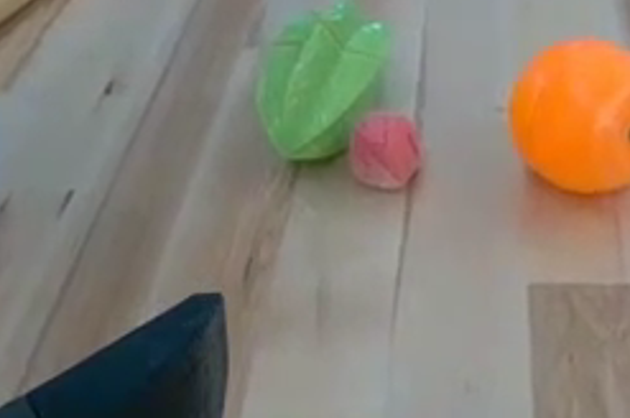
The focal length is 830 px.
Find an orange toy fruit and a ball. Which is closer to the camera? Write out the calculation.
Orange toy fruit: pixel (590, 98), depth ≈ 28.3 cm
Ball: pixel (386, 149), depth ≈ 31.5 cm
Depths: 28.3 < 31.5
Closer: orange toy fruit
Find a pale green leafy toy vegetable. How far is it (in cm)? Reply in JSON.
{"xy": [330, 49], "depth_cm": 33.3}
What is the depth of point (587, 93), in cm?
28.4
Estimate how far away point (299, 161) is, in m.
0.34
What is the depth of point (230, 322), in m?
0.29
